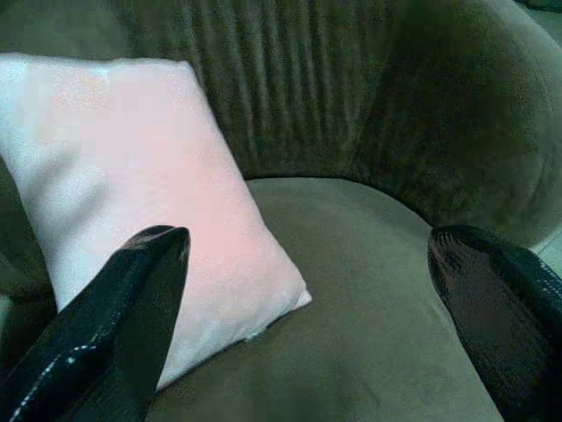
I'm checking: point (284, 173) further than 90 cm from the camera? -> No
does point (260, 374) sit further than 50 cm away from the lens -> No
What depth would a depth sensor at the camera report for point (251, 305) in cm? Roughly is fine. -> 39 cm
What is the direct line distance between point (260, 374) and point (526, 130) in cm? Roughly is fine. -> 44 cm
